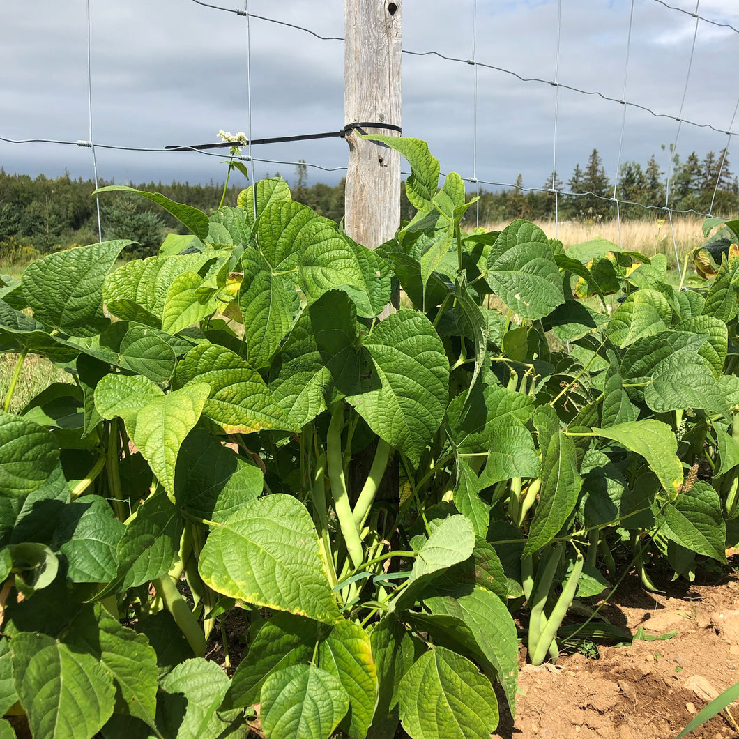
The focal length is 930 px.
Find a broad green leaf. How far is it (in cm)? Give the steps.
Location: (404, 383)
Opposite edges: (404, 452), (405, 310)
Size in the image = √((405 − 404)² + (452 − 310)²) = 142 px
Physical size ≈ 12.4 cm
Depth = focal length × physical size ÷ size in the image = 930 × 12.4 ÷ 142 = 81.2 cm
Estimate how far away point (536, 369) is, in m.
0.984
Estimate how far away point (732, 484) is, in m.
1.175
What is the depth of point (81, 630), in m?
0.715
